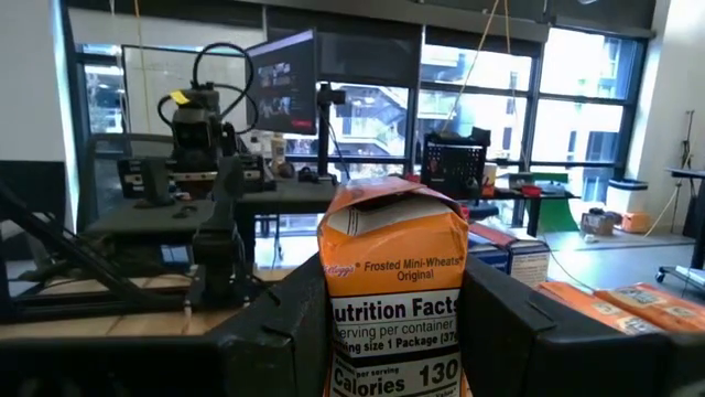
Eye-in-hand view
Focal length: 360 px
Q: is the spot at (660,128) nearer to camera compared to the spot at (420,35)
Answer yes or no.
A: No
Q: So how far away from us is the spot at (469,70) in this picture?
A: Approx. 12.3 ft
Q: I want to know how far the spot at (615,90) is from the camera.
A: Approx. 14.2 ft
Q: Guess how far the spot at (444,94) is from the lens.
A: Approx. 12.4 ft
